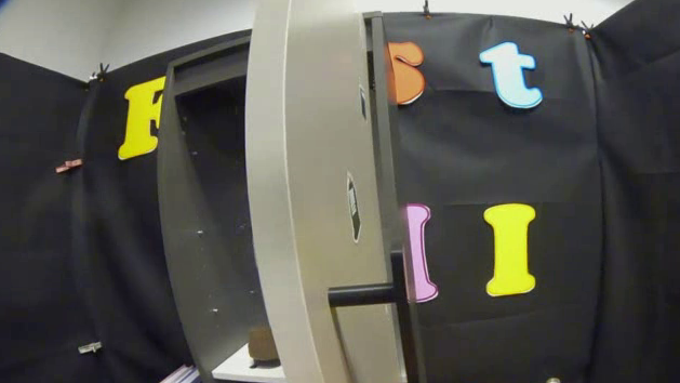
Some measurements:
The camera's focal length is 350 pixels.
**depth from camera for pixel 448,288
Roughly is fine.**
Maybe 35 in.

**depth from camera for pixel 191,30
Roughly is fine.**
Maybe 41 in.

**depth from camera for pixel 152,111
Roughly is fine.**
Maybe 39 in.

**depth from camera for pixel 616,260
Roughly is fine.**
Maybe 30 in.

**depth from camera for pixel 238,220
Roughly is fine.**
Maybe 28 in.

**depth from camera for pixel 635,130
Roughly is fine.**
Maybe 27 in.

